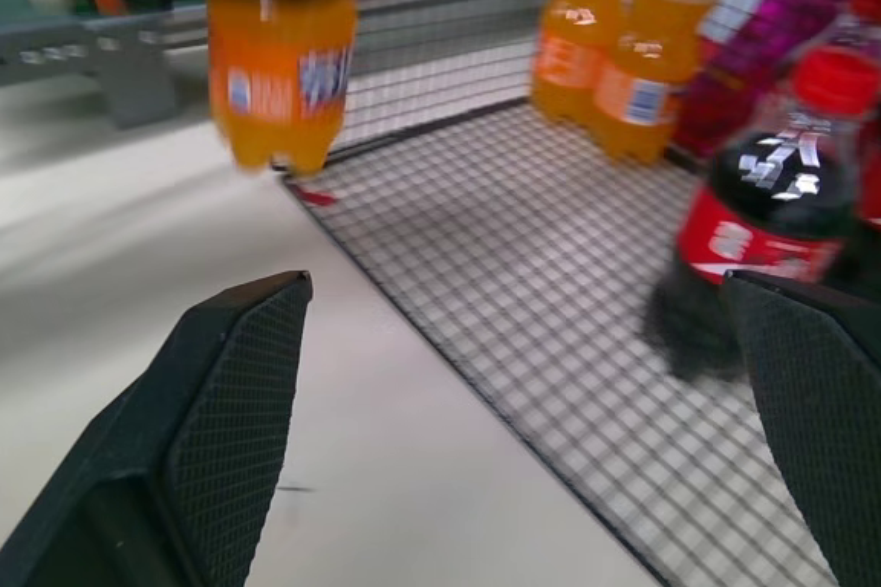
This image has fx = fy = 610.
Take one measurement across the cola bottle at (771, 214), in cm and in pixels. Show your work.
Real size ≈ 15.1 cm
Opposite edges: (698, 373), (848, 50)
Size in the image = √((848 − 698)² + (373 − 50)²) = 356 px
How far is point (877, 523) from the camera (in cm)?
6.5
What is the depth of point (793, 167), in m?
0.227
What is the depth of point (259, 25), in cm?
22.1
